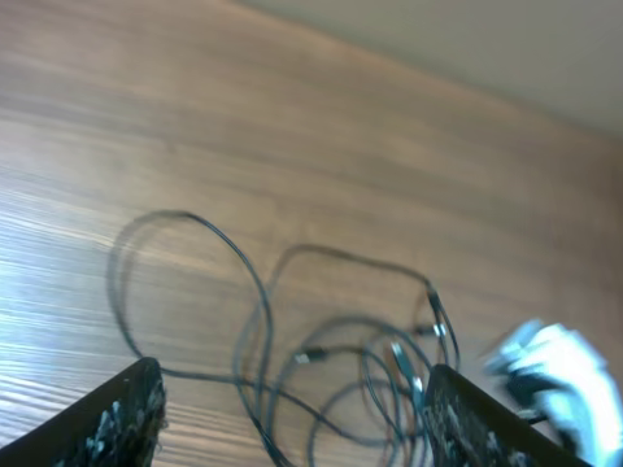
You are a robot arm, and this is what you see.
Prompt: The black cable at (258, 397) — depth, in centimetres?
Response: 38.2

